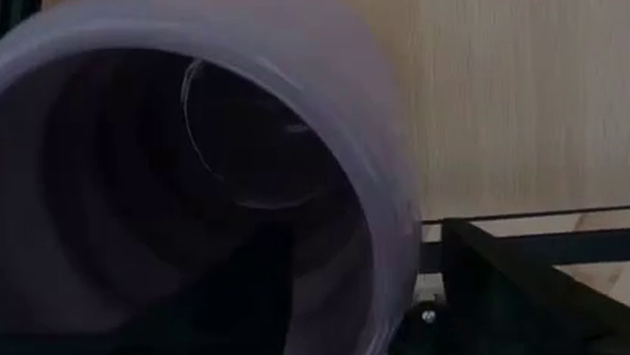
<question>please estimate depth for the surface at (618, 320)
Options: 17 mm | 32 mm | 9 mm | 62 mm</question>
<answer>62 mm</answer>
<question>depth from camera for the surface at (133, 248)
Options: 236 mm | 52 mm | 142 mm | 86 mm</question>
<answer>142 mm</answer>
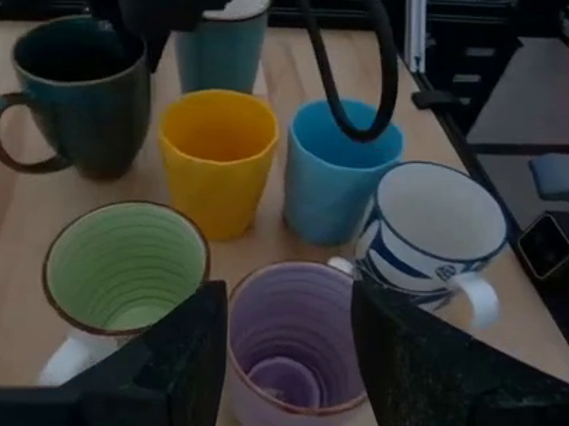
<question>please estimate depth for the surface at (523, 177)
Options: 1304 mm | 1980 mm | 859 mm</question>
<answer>1980 mm</answer>
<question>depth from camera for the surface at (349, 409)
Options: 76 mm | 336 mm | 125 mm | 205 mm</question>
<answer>205 mm</answer>
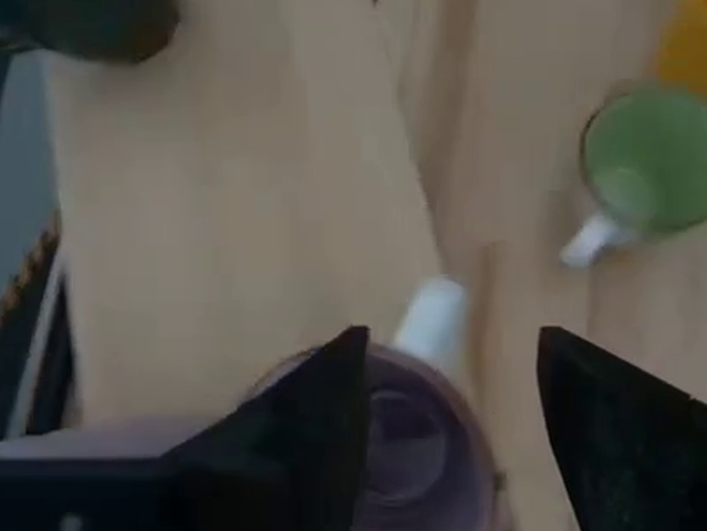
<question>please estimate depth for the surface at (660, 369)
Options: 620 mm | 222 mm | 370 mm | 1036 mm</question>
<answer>370 mm</answer>
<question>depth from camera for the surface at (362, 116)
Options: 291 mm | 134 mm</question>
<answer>291 mm</answer>
